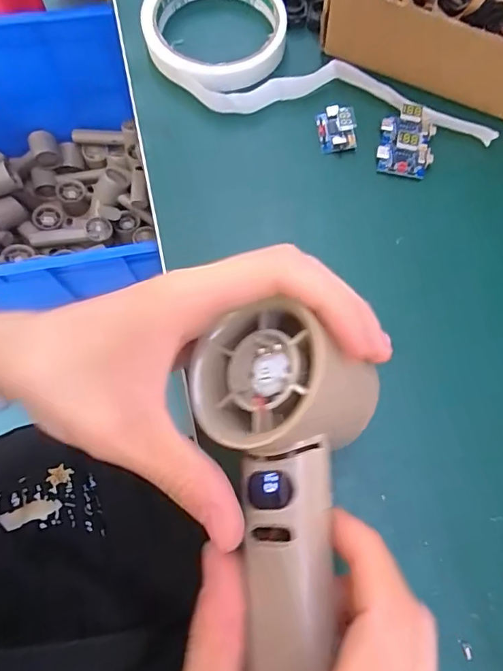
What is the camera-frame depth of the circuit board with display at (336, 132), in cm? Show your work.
Opposite edges: (335, 104), (335, 153)
Physical span across the line of sight ≈ 3.1 cm
Span in the image = 153 - 104 = 49 px
Focal length ≈ 460 px
Depth = focal length × physical span / span in the image = 460 × 3.1 / 49 = 29.1 cm
